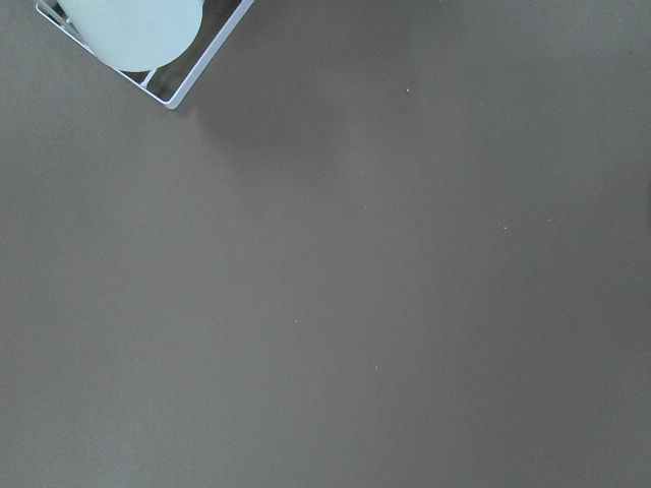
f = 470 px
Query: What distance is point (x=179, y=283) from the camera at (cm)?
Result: 37.3
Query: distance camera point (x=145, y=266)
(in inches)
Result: 14.7
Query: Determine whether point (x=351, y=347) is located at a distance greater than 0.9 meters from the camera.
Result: No.
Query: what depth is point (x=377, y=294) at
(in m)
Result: 0.373
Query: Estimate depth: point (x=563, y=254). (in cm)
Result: 37.3
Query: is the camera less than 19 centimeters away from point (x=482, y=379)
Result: No.
